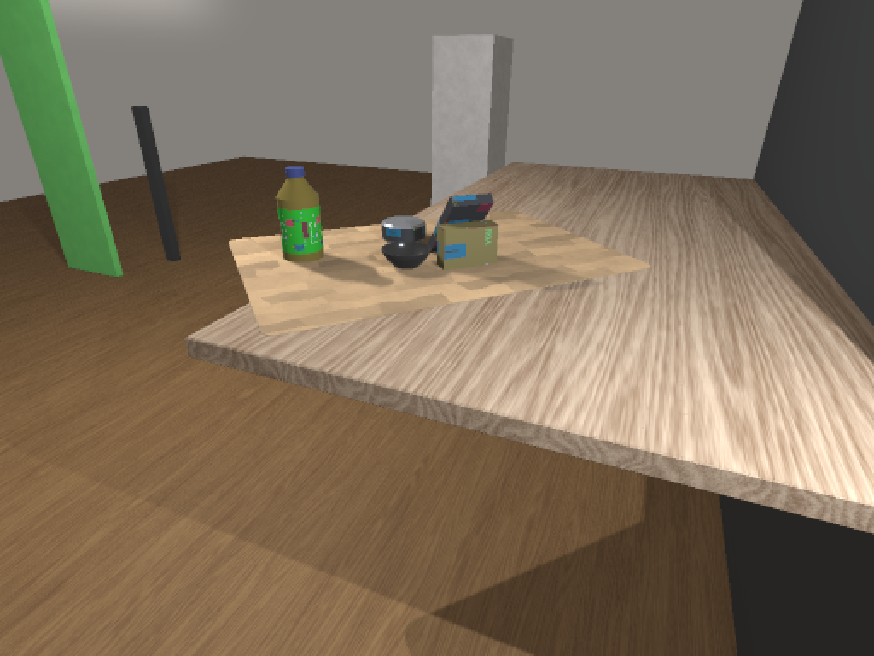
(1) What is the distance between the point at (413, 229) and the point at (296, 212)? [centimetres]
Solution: 22.6
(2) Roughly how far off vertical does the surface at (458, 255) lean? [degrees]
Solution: 0
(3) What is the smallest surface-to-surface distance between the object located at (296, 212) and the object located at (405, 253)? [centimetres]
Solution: 11.1
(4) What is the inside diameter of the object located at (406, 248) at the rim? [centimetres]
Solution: 8.0
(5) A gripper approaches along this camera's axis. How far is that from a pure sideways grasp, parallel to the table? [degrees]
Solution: 26
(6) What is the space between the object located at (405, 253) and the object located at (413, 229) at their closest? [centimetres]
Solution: 7.3
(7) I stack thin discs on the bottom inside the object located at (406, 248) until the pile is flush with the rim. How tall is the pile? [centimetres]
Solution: 2.7
